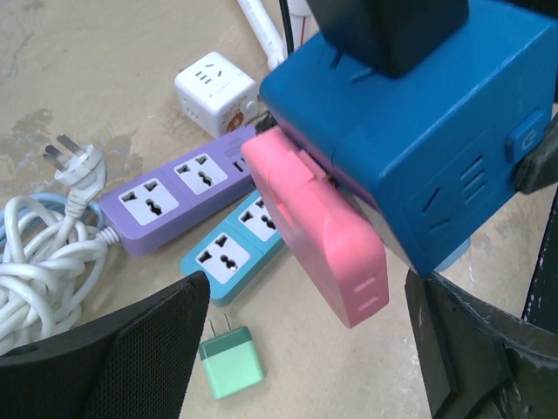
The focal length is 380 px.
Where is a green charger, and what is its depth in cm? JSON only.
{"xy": [231, 361], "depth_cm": 28.8}
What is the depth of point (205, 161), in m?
0.339
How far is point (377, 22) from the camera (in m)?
0.078
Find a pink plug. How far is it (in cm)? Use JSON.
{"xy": [323, 228], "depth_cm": 9.7}
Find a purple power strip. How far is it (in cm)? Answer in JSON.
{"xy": [167, 196], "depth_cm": 30.4}
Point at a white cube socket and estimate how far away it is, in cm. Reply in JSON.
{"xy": [214, 87], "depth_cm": 35.0}
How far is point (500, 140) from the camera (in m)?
0.097
